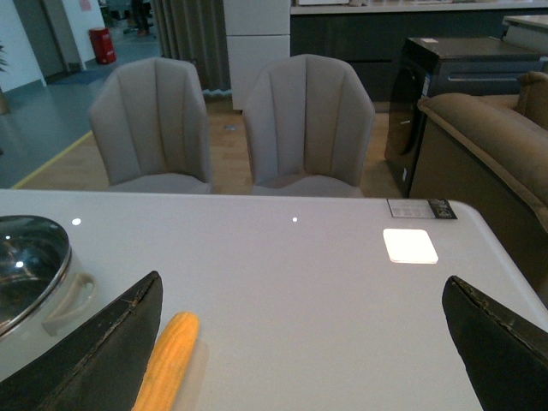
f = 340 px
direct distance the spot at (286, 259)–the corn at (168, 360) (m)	0.291
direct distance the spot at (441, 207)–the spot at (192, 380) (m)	0.630
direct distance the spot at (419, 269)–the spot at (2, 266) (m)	0.656
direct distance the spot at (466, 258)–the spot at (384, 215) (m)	0.182
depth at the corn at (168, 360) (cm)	39.6
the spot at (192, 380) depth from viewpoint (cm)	42.1
